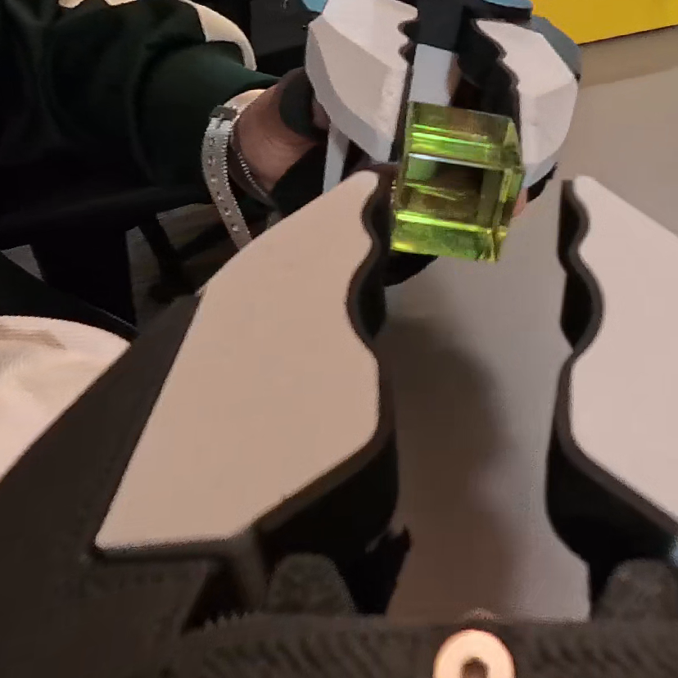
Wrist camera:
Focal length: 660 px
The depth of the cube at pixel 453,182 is 0.13 m.
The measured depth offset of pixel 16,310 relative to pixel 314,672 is 0.33 m.
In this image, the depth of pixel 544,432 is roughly 0.25 m.
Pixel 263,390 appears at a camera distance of 0.09 m.
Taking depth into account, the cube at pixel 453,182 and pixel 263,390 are 0.07 m apart.
